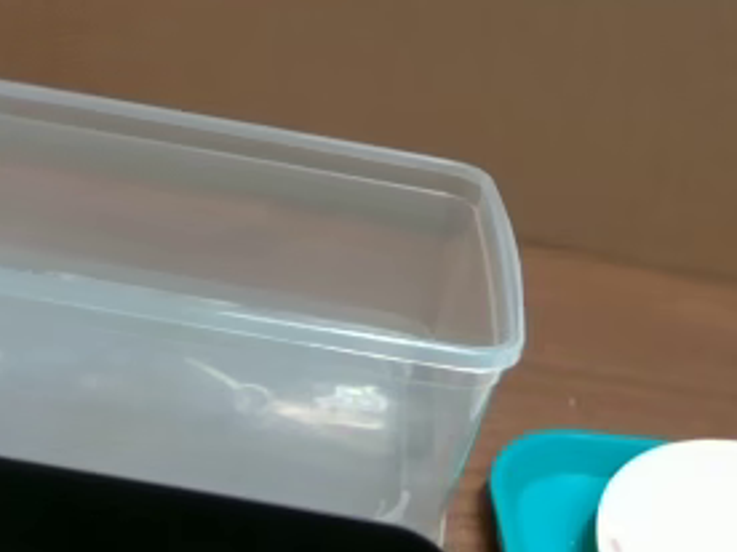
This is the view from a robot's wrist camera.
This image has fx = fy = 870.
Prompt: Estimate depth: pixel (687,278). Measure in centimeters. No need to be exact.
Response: 62 cm

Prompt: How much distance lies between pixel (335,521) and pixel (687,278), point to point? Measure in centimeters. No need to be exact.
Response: 42 cm

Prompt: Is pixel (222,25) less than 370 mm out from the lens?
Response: No

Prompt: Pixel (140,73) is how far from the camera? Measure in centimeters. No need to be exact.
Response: 59 cm

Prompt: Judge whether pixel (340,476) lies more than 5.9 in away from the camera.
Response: Yes

